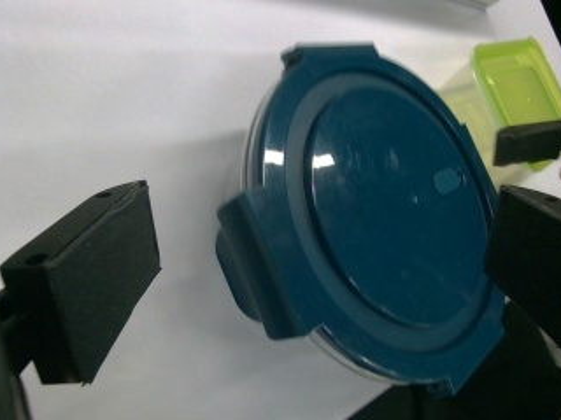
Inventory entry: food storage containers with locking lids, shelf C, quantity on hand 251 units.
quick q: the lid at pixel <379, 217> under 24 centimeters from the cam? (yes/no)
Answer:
Yes.
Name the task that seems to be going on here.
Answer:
Picking up a food container
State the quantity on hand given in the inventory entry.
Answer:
The quantity on hand is 251 units.
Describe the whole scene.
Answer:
A round container with a dark blue clip-on lid sits tilted in view on a white surface, between the black fingers of a gripper. Behind it at the upper right is a smaller clear container with a bright green lid, partly hidden by the gripper.
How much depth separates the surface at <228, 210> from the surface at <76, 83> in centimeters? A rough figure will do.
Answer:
5 centimeters.
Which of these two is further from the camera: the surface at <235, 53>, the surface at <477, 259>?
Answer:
The surface at <235, 53>.
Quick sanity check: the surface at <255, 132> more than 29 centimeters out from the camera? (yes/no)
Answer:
No.
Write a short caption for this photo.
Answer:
Round food container between gripper fingers
